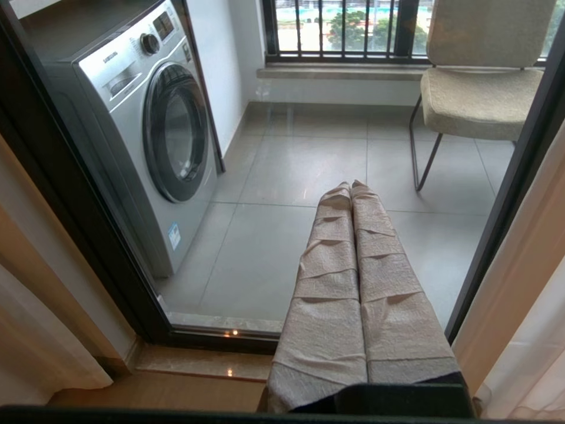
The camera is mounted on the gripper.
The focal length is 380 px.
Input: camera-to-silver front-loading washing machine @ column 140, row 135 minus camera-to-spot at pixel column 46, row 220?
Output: Around 0.27 m.
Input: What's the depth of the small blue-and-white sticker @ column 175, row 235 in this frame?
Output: Around 1.43 m.
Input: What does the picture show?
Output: A gripper with two fingers wrapped in beige material points through a dark-framed glass door toward a tiled balcony with a silver washing machine, a beige chair and a railed window.
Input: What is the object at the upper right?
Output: A beige upholstered chair
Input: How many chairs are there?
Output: One
